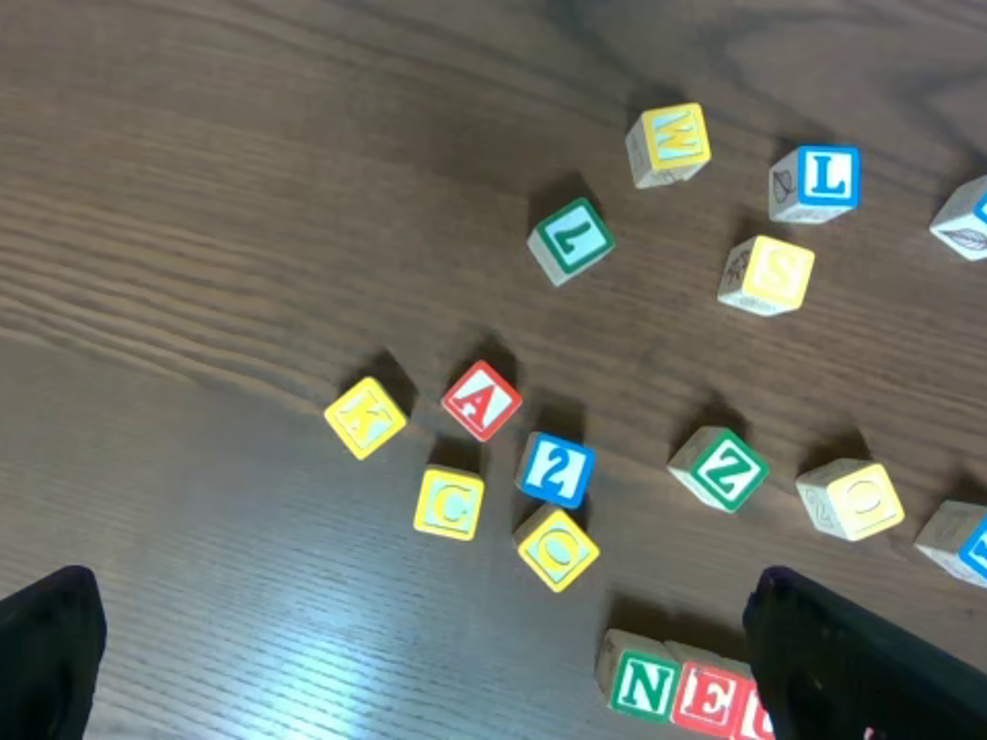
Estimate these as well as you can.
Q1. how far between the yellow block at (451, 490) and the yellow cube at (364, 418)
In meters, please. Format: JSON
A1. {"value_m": 0.054}

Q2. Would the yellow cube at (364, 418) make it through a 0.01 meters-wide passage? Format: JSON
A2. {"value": false}

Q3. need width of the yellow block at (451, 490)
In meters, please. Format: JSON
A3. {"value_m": 0.029}

